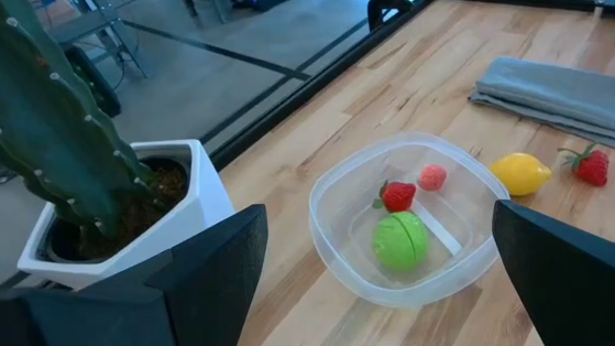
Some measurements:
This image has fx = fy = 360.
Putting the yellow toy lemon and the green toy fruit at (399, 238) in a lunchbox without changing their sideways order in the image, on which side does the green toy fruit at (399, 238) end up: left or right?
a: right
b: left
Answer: b
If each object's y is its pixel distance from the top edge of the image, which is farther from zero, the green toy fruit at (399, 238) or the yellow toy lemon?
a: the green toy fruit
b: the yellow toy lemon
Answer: a
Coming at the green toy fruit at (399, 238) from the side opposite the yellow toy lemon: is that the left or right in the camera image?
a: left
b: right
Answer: a
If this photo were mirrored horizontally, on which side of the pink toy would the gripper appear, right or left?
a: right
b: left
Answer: a
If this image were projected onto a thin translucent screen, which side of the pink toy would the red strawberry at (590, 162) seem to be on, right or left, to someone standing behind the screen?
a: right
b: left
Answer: b
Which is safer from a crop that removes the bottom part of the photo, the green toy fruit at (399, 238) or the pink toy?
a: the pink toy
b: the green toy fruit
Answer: a
